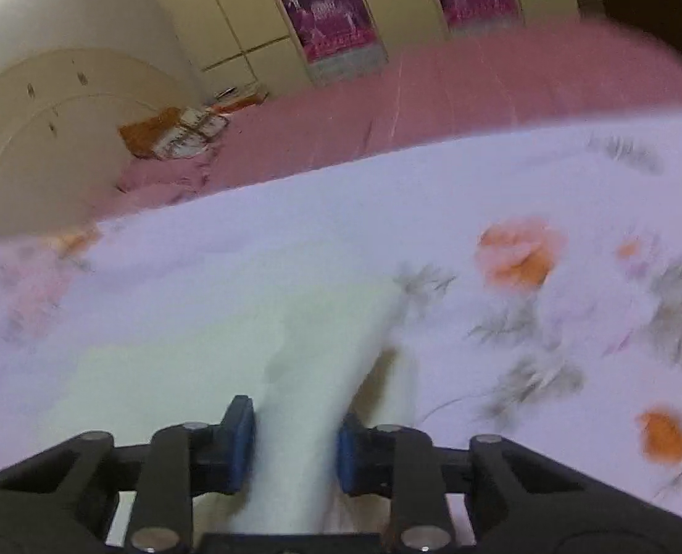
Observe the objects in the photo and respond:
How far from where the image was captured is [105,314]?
332 millimetres

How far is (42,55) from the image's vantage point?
3.952 feet

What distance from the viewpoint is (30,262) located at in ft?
1.475

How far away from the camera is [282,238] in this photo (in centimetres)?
33.5

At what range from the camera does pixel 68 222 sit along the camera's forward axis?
128.3 centimetres

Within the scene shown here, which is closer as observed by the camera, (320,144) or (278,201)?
(278,201)

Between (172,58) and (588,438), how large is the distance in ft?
7.928

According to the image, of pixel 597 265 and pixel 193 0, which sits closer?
pixel 597 265

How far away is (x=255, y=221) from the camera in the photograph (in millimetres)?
365

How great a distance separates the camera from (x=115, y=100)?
5.099 feet

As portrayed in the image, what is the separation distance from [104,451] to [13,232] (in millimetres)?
1344

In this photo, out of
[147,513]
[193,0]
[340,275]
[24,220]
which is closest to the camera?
[147,513]

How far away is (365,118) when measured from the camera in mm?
1312

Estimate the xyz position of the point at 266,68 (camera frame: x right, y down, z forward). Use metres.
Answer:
(-0.375, -1.110, 2.243)

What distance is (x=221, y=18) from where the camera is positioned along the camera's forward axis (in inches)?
81.42

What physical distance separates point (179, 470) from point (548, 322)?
0.592ft

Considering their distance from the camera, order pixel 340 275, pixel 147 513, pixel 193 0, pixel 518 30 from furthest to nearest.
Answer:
pixel 193 0, pixel 518 30, pixel 340 275, pixel 147 513

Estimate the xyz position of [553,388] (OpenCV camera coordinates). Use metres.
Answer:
(0.090, 0.045, 0.174)

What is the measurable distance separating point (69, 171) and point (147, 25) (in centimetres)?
106.2

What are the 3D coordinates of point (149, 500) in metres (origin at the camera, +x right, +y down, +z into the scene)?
(-0.030, 0.036, 0.062)

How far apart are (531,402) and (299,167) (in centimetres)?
109.9

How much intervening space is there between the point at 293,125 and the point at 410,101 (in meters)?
0.477

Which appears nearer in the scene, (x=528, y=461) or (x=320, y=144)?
(x=528, y=461)
